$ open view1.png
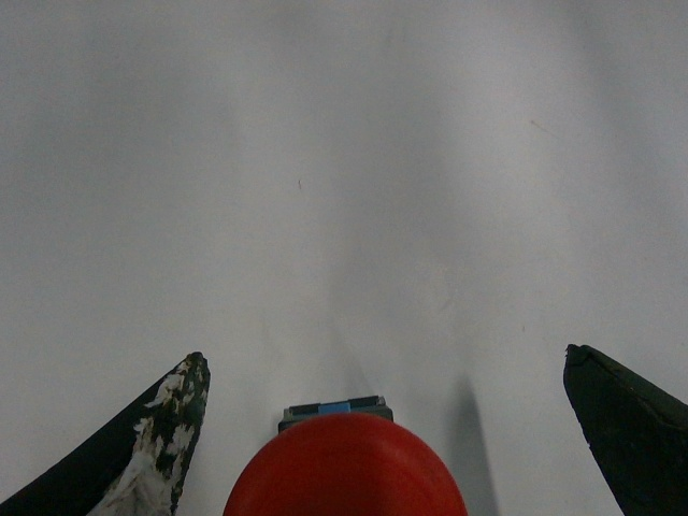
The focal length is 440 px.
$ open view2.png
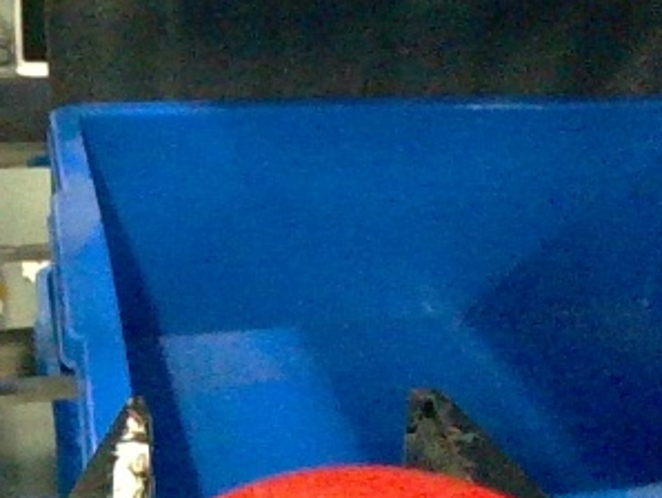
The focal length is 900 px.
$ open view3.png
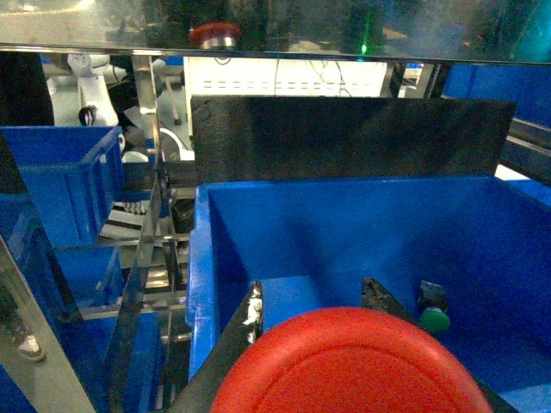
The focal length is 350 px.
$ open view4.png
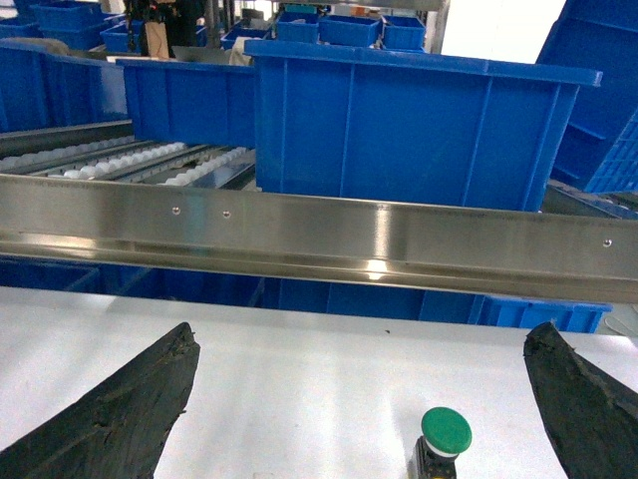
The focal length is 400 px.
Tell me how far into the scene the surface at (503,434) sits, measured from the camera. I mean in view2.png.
57.2 cm
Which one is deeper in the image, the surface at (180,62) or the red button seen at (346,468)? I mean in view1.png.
The surface at (180,62)
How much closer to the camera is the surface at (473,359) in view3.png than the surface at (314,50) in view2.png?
10.8 cm
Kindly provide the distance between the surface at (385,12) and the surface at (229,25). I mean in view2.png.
9.8 cm
